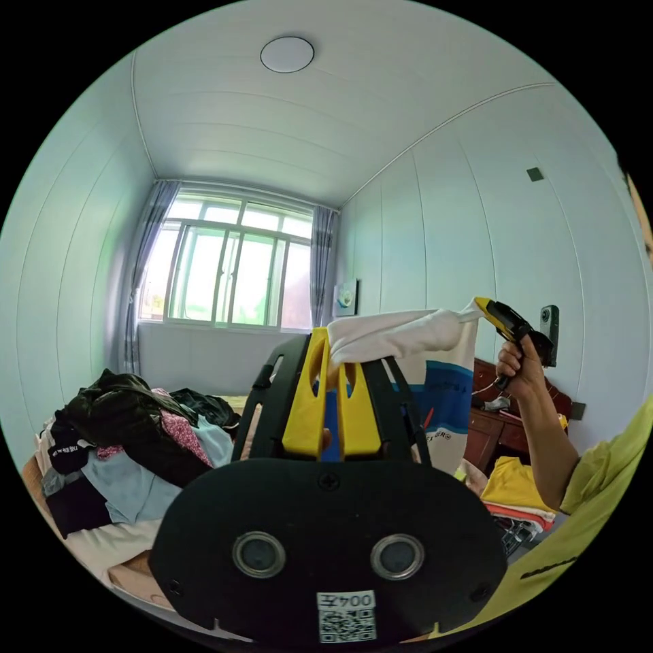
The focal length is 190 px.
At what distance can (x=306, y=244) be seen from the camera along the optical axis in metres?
3.039

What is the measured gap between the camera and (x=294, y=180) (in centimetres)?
232.2

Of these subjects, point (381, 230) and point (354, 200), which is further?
point (354, 200)

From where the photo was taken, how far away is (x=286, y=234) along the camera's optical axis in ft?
9.400

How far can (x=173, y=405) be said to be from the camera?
794 millimetres

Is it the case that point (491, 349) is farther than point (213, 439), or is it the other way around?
point (491, 349)

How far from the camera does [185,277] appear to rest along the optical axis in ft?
7.273

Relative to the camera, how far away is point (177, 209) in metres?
2.036

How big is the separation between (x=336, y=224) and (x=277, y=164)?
143.1 cm

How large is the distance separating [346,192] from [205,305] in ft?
9.033

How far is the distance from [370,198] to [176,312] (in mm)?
3157

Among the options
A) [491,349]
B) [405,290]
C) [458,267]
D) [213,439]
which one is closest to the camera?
[213,439]

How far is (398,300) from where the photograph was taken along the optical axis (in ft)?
6.077

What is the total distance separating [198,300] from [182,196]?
5.892ft

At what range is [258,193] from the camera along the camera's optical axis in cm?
247.2

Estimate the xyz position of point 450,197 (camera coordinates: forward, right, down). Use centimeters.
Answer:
(124.2, 106.0, -117.9)

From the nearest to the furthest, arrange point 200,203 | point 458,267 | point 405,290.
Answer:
1. point 458,267
2. point 405,290
3. point 200,203

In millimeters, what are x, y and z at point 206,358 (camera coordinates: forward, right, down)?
(2325, -1730, 372)

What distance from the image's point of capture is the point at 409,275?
5.675 feet

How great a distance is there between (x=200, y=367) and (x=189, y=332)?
19.81 inches

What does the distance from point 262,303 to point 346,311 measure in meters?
1.282

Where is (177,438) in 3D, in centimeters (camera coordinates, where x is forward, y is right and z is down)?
(60.0, -67.9, 47.3)

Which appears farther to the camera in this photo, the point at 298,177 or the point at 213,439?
the point at 298,177
